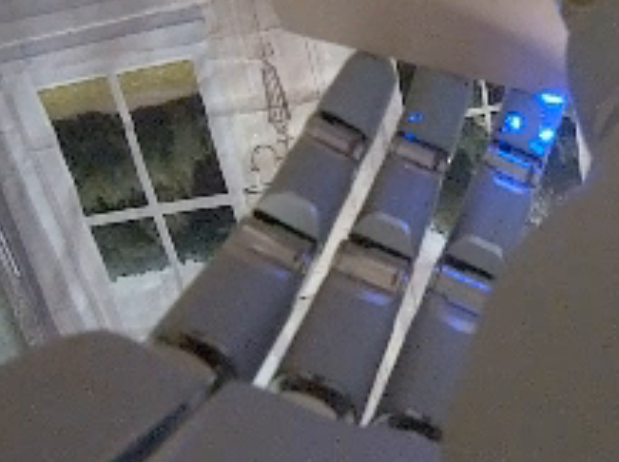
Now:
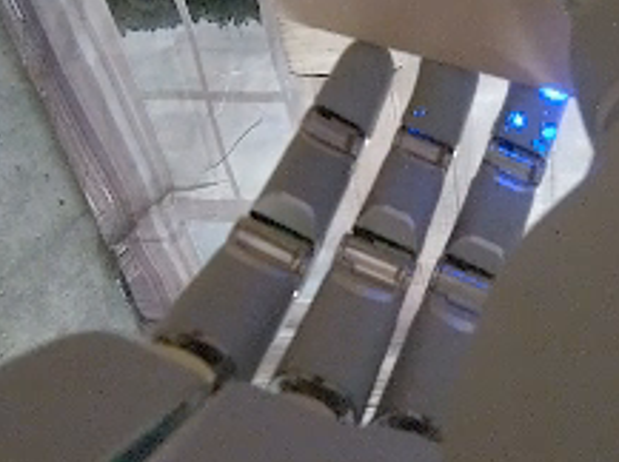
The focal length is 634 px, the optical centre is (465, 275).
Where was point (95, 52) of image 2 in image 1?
[85, 299]
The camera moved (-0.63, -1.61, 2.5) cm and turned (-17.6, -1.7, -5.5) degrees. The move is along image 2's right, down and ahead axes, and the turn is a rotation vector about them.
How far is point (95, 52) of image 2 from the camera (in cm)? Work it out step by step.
In image 1: (85, 299)
Lens distortion: small, but non-square pixels can throw off triangulation
Depth ~ 64.8 cm
